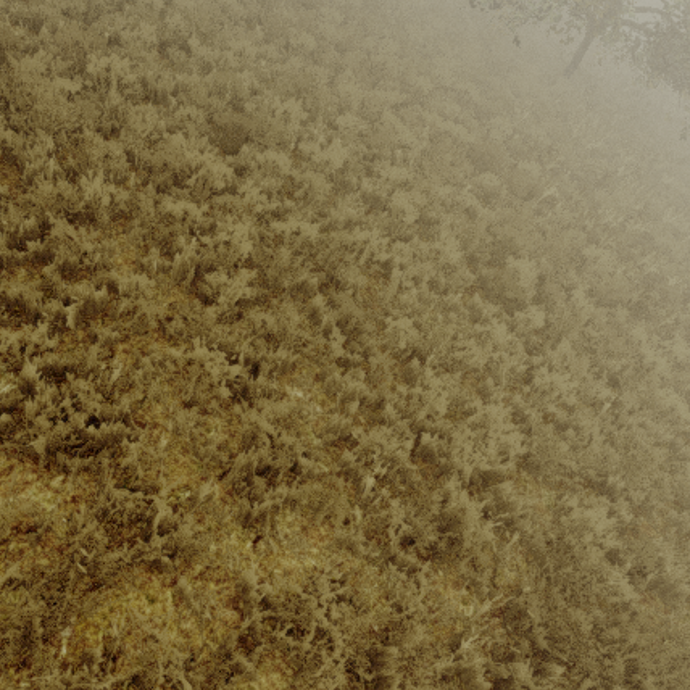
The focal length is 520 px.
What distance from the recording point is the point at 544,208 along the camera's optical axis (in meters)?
10.1

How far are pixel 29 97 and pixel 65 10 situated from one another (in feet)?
10.2

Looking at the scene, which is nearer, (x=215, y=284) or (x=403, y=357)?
(x=215, y=284)

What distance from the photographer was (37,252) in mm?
4945

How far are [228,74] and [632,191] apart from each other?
9.58 meters

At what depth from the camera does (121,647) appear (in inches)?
137

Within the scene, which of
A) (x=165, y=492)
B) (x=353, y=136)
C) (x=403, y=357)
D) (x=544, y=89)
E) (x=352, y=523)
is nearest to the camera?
(x=165, y=492)

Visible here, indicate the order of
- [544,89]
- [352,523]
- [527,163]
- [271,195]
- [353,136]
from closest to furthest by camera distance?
[352,523] < [271,195] < [353,136] < [527,163] < [544,89]

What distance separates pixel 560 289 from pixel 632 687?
5.12m

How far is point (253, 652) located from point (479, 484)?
2.61 metres

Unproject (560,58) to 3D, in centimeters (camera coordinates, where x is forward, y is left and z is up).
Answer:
(1876, -828, 1105)

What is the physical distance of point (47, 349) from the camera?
4.48m

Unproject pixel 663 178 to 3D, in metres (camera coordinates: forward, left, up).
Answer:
(13.69, -8.64, 4.59)

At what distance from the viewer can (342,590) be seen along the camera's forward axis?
12.7ft

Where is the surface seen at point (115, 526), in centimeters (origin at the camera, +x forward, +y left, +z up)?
(367, 157, -121)

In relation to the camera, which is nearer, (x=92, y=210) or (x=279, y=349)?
(x=279, y=349)

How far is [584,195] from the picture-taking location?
10.4 m

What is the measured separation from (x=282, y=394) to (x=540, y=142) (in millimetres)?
9953

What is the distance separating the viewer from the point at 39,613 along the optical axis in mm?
3088

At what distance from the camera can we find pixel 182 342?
16.9 ft

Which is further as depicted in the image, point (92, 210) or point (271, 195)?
point (271, 195)

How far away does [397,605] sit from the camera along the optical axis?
4427 mm

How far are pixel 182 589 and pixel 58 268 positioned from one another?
3.15 m
